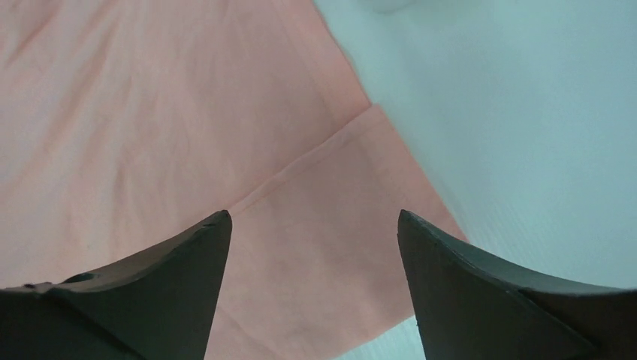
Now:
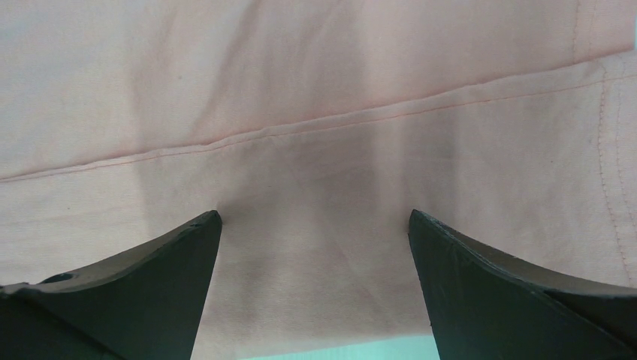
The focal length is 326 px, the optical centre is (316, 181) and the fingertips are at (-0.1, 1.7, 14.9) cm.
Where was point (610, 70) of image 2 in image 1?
[365, 123]
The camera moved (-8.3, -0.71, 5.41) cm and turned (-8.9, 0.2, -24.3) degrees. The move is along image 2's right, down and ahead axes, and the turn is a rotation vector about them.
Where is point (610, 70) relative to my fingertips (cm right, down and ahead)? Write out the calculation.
Match in image 1: (365, 123)
Lens distortion: small
With the camera's turn undone = (365, 123) rotated by (8.9, -0.2, 24.3) degrees = (397, 97)
Disparity in x = 397 - 610 = -213 px
Pixels from centre = 397 - 316 = 81 px
Depth = (focal length * move right - pixels from centre * move ahead) / disparity = (326 * (-8.3) - 81 * 5.41) / (-213) = (-2705.8 - 438.21) / (-213) = -3144.01 / (-213) = 14.8 cm
Right of the camera: about 13.5 cm
Down from the camera: about -5.1 cm
Offset = (right, down, depth) - fingertips = (13.5, -5.1, 14.8) - (-0.1, 1.7, 14.9) = (13.6, -6.8, -0.1) cm
Is that point where the fingertips would close? no
